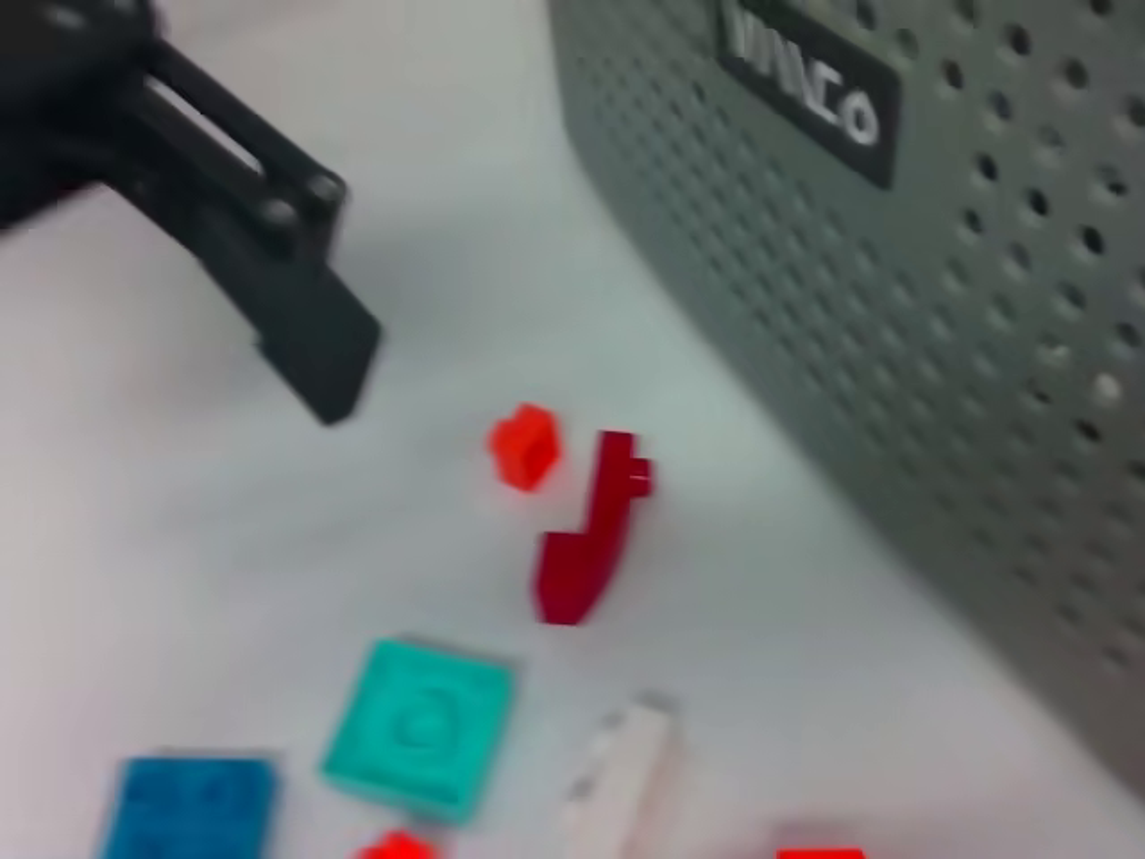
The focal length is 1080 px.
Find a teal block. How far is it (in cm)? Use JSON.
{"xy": [415, 743], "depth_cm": 22.1}
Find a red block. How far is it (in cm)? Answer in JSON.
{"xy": [526, 439], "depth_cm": 26.1}
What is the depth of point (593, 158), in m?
0.297
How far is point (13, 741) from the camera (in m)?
0.238
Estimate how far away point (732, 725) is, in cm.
22.8
